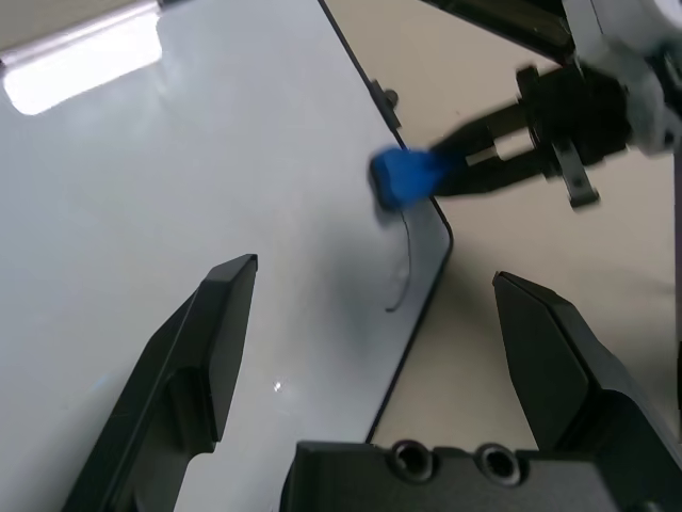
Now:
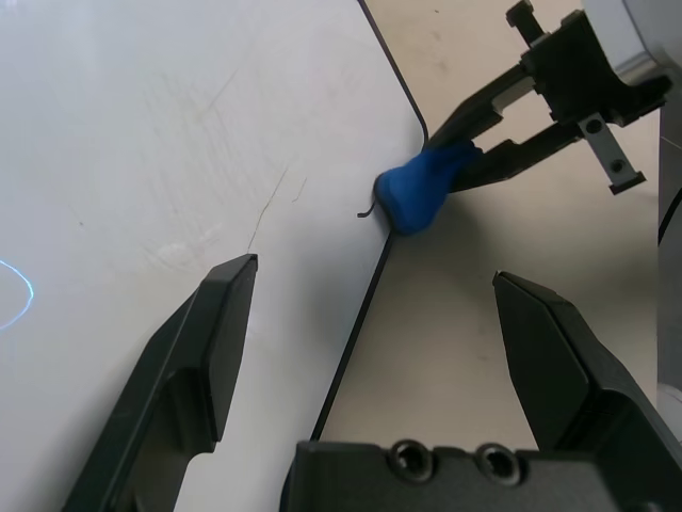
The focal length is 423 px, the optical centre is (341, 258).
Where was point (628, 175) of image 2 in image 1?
moved
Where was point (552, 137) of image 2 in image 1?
moved
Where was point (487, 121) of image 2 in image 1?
moved
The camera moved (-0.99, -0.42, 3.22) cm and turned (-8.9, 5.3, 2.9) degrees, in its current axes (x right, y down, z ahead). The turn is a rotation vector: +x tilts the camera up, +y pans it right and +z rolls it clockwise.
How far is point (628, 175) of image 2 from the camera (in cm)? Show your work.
Match in image 1: it moved, so can't triangulate
Depth by eye ≈ 18.3 cm
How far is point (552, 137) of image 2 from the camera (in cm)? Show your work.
Match in image 1: it moved, so can't triangulate
Depth by eye ≈ 20.9 cm
